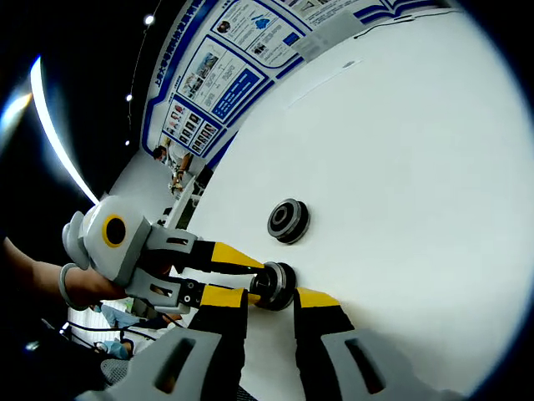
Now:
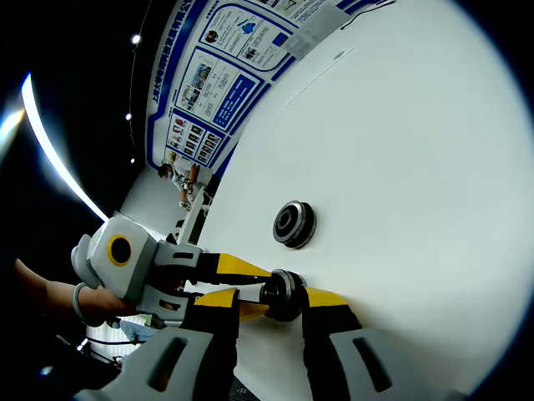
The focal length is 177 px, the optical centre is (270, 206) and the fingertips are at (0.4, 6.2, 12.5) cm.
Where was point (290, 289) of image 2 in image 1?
[282, 281]
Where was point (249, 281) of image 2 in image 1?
[241, 271]
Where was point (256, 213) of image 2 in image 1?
[250, 207]
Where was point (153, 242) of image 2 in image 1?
[147, 225]
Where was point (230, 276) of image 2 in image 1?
[224, 265]
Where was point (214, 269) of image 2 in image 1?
[209, 257]
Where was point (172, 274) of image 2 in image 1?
[164, 259]
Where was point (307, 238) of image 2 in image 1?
[300, 235]
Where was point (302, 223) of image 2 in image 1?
[297, 220]
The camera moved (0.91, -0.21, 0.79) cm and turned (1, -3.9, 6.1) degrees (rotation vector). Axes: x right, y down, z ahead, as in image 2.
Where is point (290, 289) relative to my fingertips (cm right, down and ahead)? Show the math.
In image 1: (282, 281)
Lens distortion: too large to triangulate
Depth ≈ 11.6 cm
Right of the camera ≈ 1.5 cm
Down from the camera ≈ 5.9 cm
Offset = (right, down, depth) - fingertips = (1.5, 5.9, 11.6) - (0.4, 6.2, 12.5) = (1.1, -0.3, -0.9) cm
Between the fingers? yes
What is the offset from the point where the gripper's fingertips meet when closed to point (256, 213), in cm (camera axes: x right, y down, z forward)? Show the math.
In image 1: (250, 207)
Lens distortion: small
With the camera's turn undone = (250, 207) rotated by (-1, 3.9, -6.1) degrees = (262, 212)
Disparity in x = 262 - 256 = 6 px, too small to triangulate
Depth ≈ 27.2 cm
Right of the camera = (x - centre x) * depth / focal length = (256 - 270) * 27.2 / 177 = -2.2 cm
Down from the camera = (y - centre y) * depth / focal length = (213 - 206) * 27.2 / 177 = 1.1 cm
Offset = (right, down, depth) - fingertips = (-2.2, 1.1, 27.2) - (0.4, 6.2, 12.5) = (-2.6, -5.1, 14.7) cm
Between the fingers? no
